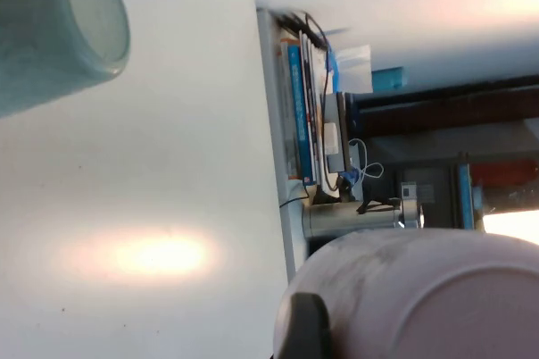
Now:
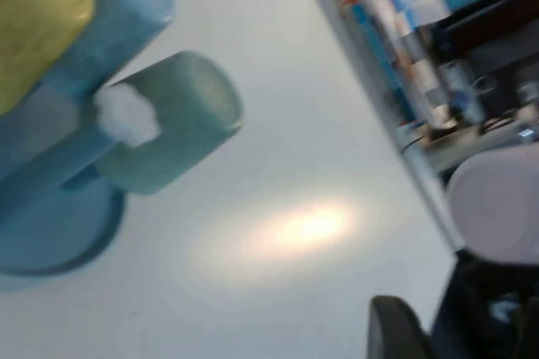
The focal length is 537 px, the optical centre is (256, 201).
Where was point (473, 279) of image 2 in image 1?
hidden
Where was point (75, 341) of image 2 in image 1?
out of view
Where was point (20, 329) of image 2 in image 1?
out of view
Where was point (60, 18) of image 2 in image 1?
out of view
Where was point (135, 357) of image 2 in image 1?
out of view
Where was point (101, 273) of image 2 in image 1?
out of view
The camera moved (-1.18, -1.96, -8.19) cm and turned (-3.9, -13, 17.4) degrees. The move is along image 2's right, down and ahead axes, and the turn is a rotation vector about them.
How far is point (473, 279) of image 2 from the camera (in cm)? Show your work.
In image 1: hidden, so can't triangulate
Depth ≈ 293.2 cm
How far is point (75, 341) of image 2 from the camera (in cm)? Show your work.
In image 1: out of view, so can't triangulate
Depth ≈ 37.2 cm
